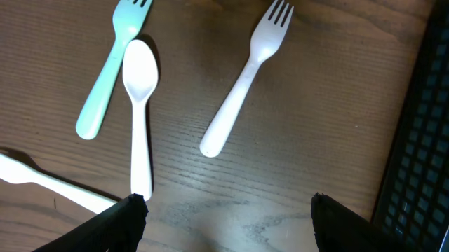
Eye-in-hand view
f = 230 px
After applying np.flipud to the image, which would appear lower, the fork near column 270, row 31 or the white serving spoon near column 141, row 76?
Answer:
The fork
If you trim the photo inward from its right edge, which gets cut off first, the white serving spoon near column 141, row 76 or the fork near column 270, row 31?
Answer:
The fork
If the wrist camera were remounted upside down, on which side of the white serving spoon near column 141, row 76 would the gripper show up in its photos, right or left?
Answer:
Left
